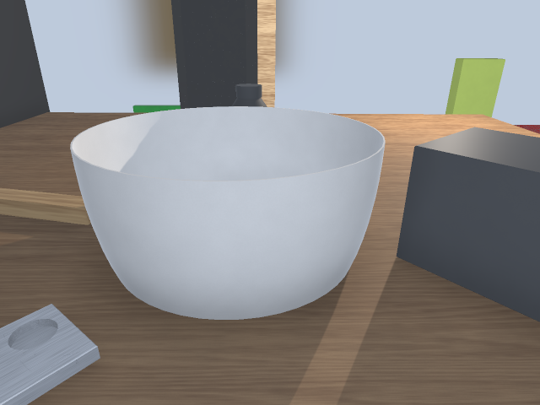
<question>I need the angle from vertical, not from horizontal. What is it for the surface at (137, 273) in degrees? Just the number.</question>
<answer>11</answer>
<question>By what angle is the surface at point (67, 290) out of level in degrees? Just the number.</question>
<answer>0</answer>
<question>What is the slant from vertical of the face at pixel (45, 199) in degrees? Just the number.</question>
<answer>89</answer>
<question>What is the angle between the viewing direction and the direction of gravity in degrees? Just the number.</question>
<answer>66</answer>
